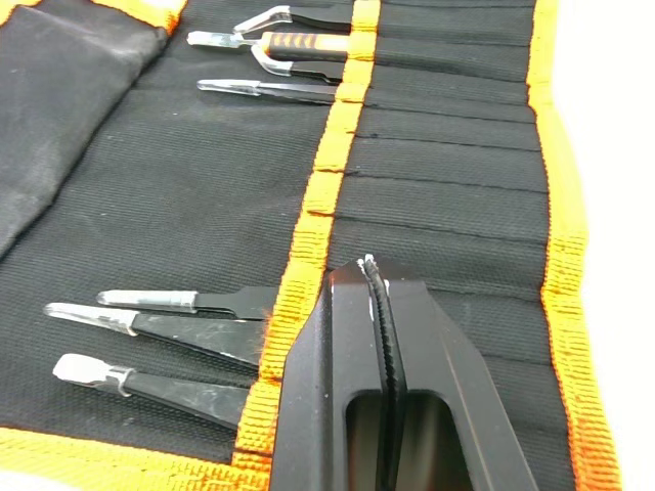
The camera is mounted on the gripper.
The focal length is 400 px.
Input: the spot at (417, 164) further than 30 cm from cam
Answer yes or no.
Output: No.
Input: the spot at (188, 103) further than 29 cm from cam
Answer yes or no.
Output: No.
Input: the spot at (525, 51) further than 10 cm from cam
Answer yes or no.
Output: Yes.
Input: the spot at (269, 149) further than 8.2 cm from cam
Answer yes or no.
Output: Yes.
